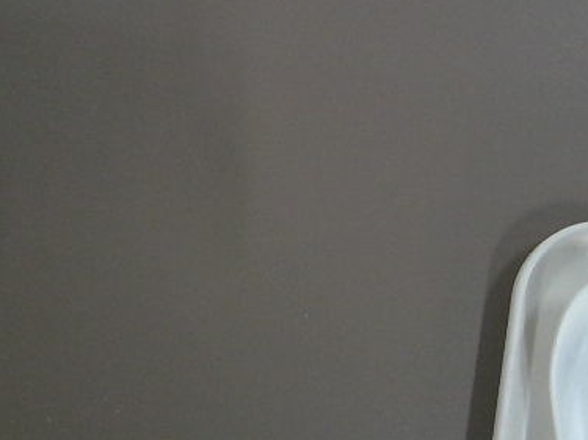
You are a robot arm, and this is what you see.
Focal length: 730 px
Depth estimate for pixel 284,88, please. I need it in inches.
11.5 inches
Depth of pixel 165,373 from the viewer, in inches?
11.2 inches
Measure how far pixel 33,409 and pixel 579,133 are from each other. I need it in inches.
9.6 inches
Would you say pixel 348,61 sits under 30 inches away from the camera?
Yes
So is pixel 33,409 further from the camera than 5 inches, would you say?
Yes
